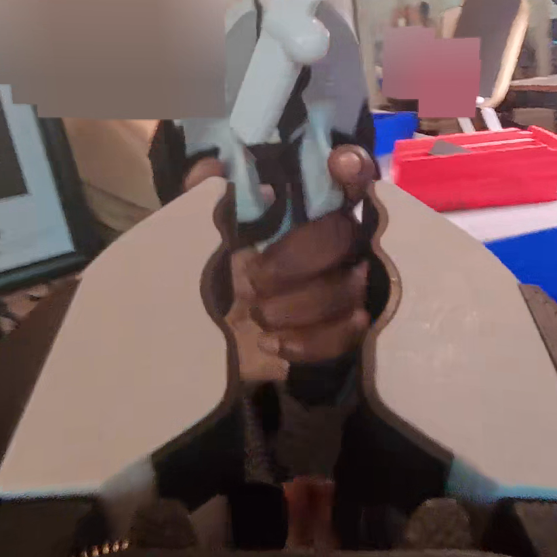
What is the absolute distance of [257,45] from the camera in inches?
5.72

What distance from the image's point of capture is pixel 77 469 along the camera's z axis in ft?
0.225

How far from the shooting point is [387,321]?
87 mm

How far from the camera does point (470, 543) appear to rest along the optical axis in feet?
0.201

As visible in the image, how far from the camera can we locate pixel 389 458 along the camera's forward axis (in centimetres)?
7.4
